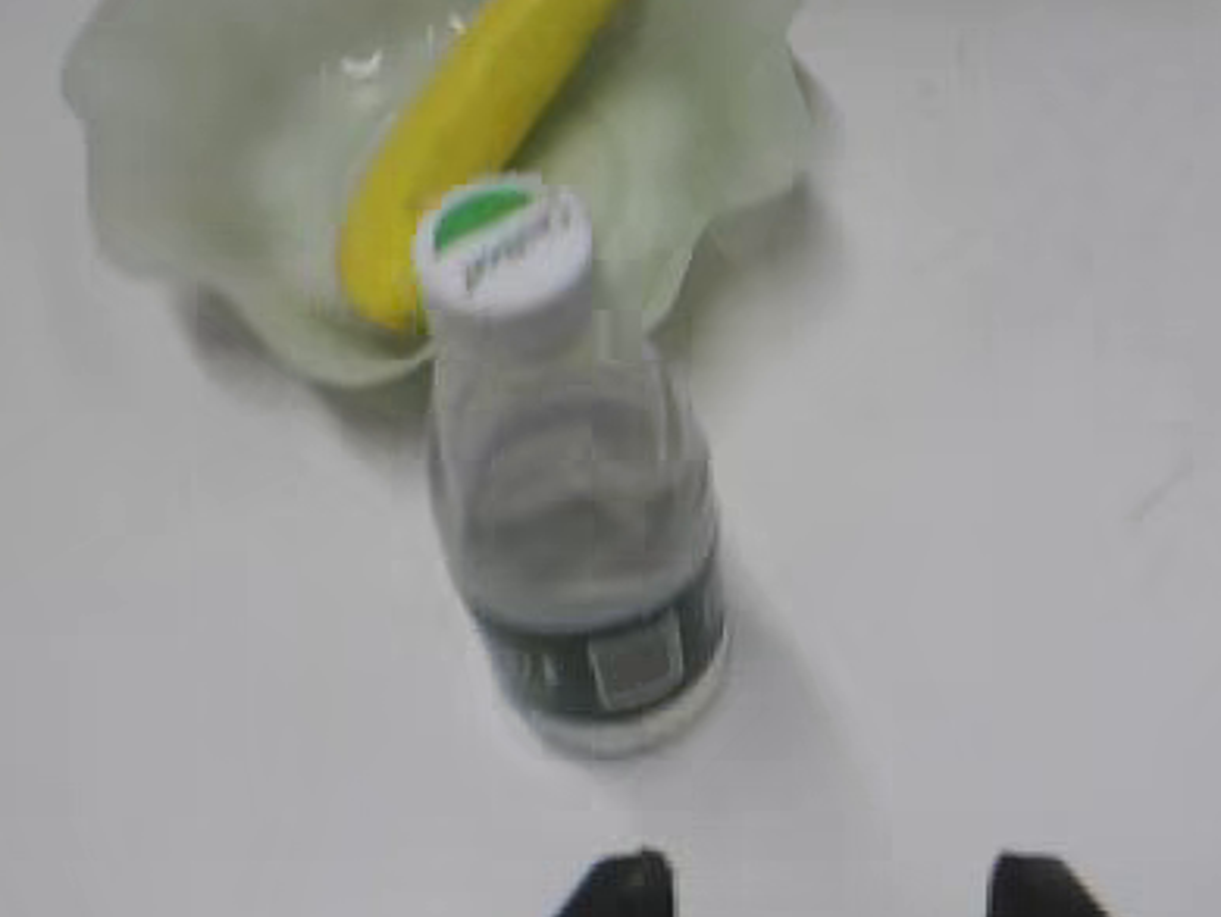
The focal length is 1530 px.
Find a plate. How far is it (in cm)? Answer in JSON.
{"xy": [164, 76], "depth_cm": 44.9}
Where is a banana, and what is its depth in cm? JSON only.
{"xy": [505, 64], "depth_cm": 45.3}
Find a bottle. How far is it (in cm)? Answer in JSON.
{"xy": [568, 486], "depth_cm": 28.9}
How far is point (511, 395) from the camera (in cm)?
27.4
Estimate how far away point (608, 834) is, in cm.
37.7
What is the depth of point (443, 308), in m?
0.253
